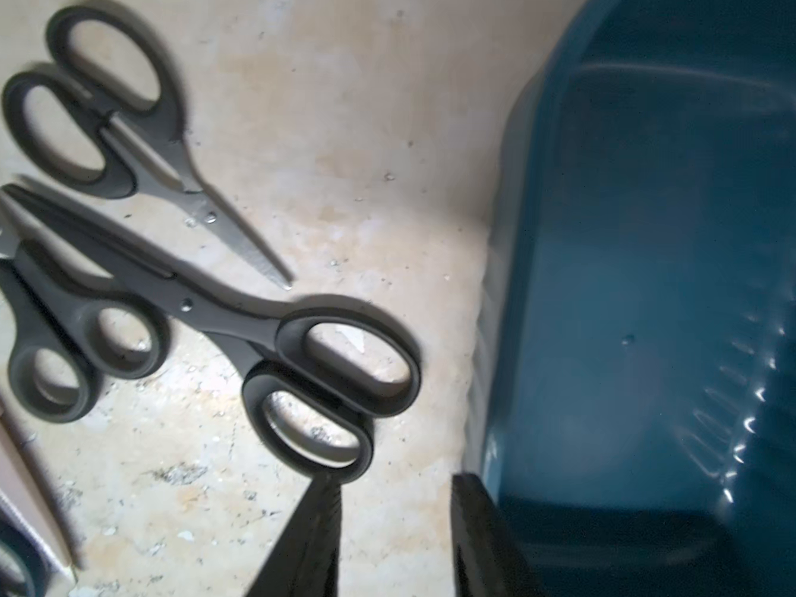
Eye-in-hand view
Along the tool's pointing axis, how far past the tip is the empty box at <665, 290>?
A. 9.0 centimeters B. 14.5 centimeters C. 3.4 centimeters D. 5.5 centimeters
A
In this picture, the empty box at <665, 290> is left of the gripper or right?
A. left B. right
B
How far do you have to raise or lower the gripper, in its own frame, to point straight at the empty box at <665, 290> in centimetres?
Up: 0.3 centimeters
